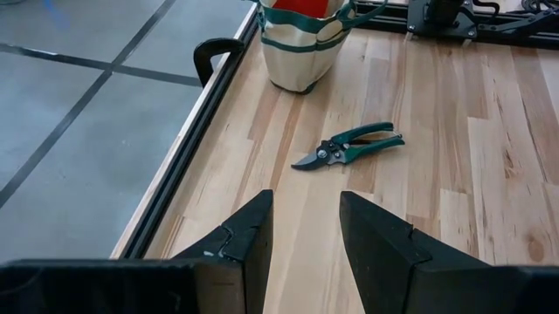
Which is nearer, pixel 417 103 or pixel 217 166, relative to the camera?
pixel 217 166

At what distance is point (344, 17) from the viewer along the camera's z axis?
0.384 meters

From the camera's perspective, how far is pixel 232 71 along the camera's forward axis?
0.531m

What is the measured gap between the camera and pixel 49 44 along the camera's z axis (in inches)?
81.44

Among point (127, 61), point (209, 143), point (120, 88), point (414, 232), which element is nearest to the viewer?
point (414, 232)

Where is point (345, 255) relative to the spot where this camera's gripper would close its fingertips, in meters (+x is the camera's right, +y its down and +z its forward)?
(0.070, 0.100, 0.242)

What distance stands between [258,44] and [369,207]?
21.94 inches

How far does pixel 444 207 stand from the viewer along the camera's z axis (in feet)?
1.242

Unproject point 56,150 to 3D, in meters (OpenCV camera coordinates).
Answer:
(-1.232, -0.050, 1.531)

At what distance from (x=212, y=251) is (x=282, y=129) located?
1.331 feet

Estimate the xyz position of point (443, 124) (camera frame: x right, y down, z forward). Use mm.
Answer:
(261, -57, 452)

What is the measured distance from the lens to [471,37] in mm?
528

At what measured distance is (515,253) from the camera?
34.3 centimetres

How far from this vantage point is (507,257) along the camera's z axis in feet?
1.116

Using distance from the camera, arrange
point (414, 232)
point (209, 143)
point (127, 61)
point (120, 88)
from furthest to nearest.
point (127, 61), point (120, 88), point (209, 143), point (414, 232)

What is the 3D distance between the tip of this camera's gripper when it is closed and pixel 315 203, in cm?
28.6

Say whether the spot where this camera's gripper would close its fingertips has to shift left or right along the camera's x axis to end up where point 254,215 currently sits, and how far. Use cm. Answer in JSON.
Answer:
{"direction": "left", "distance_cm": 1.8}

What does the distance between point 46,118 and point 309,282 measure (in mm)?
1991

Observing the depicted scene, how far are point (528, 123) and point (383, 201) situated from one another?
285 mm

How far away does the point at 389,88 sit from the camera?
19.63 inches

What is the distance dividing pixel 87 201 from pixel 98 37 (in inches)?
55.69

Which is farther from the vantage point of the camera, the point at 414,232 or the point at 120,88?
the point at 120,88

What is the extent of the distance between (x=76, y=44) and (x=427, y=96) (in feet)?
8.126

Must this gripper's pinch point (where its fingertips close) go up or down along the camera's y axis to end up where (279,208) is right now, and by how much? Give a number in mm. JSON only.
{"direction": "down", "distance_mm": 49}

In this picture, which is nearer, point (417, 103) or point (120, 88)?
point (417, 103)

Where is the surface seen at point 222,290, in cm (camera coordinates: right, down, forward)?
(-1.0, 2.1, 4.6)

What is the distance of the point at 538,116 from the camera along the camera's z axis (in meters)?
0.451
